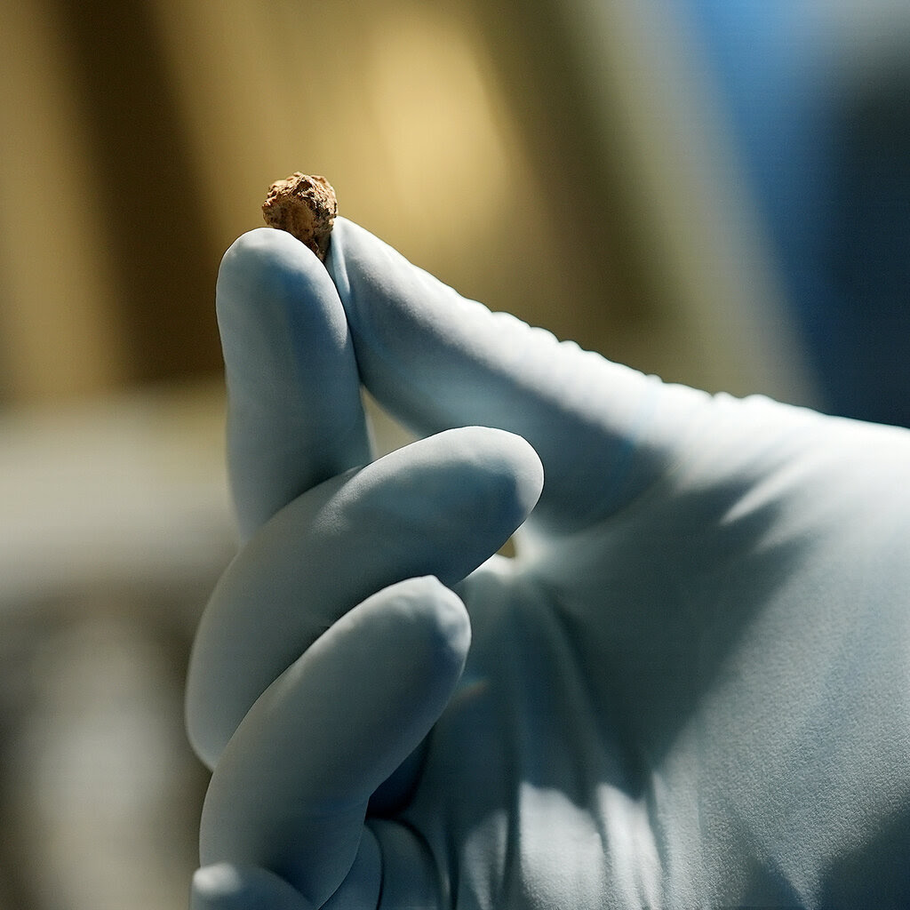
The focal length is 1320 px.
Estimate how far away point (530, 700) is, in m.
0.201
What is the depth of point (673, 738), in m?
0.192
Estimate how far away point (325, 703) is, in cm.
16.1
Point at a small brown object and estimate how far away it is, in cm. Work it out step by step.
Position in the image: (303, 210)
Edge pixels: (278, 180), (328, 251)
Span in the image = sqrt((328 - 278)^2 + (251 - 180)^2) = 87 px
Physical span ≈ 1.2 cm
Depth = focal length * physical span / span in the image = 1320 * 1.2 / 87 = 18.2 cm
